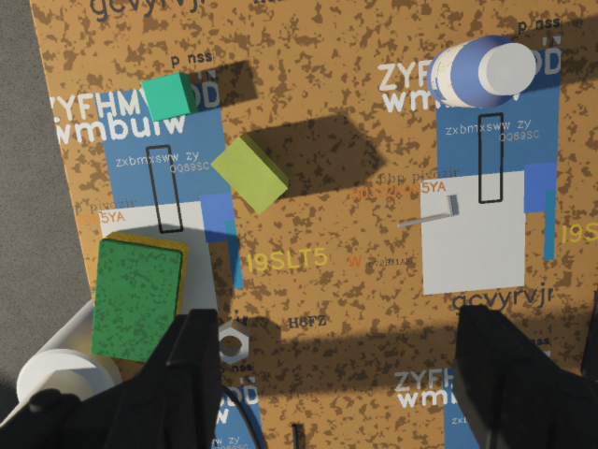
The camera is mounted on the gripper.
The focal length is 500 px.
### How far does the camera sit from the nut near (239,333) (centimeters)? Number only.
44.0

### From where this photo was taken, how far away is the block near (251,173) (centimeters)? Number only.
37.5

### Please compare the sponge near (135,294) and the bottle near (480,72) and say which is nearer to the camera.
bottle

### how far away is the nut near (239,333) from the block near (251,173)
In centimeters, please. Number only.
15.1

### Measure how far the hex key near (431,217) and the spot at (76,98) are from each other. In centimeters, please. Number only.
31.2

